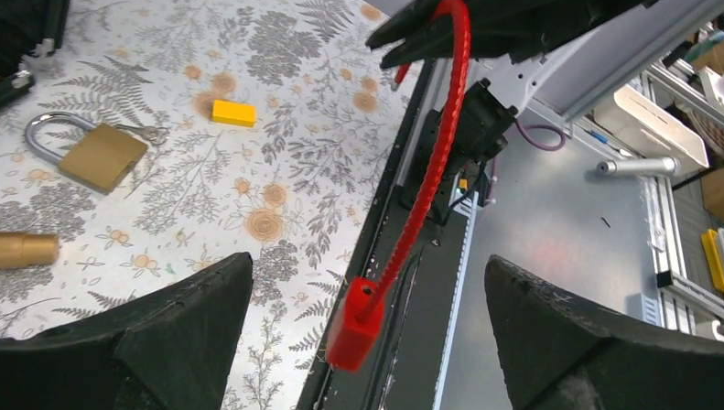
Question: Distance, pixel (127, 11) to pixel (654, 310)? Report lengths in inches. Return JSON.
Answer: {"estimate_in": 35.8}

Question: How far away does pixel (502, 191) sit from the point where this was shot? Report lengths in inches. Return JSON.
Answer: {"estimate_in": 24.6}

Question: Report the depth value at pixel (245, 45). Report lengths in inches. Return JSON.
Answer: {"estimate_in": 22.2}

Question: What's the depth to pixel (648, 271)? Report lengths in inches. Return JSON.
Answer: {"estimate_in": 26.7}

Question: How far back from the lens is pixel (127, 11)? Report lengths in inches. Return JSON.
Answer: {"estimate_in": 20.3}

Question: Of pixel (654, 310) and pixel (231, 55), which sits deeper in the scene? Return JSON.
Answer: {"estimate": "pixel (654, 310)"}

